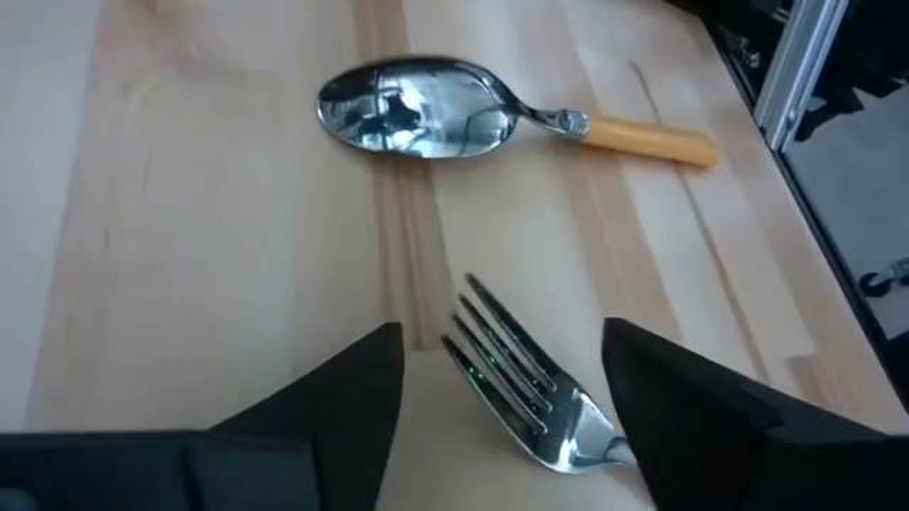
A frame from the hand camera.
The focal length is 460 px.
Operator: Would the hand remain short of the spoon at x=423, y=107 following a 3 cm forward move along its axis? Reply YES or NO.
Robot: YES
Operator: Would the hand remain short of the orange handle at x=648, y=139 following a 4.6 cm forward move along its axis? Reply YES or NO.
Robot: YES
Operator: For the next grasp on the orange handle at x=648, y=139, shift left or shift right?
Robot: right
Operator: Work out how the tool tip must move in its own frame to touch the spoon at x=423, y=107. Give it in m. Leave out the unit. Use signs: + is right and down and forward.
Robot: (-0.021, -0.051, 0.054)
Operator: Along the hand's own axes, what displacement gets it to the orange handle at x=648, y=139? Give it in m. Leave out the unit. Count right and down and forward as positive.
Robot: (0.070, -0.037, 0.106)
